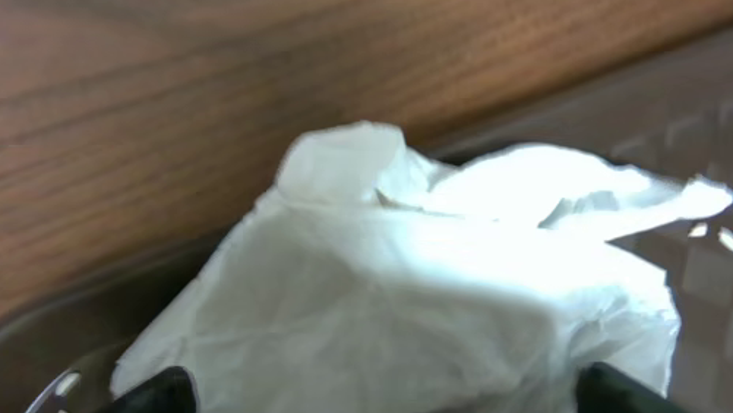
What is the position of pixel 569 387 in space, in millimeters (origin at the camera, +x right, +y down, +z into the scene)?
(41, 36, 92)

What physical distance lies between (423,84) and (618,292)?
8.2cm

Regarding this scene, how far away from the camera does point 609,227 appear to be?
10.5cm

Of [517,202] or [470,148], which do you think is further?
[470,148]

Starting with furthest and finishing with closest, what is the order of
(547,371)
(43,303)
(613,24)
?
1. (613,24)
2. (43,303)
3. (547,371)

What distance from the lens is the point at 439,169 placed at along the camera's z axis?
10.5 cm

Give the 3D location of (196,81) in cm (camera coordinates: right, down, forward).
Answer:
(-5.3, -3.9, 15.2)

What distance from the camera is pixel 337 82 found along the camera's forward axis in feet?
0.487

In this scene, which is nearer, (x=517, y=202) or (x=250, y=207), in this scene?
(x=517, y=202)

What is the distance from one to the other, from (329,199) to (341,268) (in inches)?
0.57

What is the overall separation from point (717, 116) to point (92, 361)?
0.586 feet

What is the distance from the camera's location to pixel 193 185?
5.48 inches

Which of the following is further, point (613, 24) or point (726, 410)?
point (613, 24)

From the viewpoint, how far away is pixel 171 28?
161 mm

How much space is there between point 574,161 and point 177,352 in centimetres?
9.6

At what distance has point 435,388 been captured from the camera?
9.2 centimetres

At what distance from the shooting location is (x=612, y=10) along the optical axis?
0.151m

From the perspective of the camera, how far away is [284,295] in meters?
0.099

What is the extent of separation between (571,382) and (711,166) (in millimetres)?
78

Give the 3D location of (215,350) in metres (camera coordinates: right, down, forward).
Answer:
(-0.031, 0.030, 0.098)

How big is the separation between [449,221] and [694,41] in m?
0.109

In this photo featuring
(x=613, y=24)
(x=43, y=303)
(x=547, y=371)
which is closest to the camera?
(x=547, y=371)

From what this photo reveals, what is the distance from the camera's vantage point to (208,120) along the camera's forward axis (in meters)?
0.147
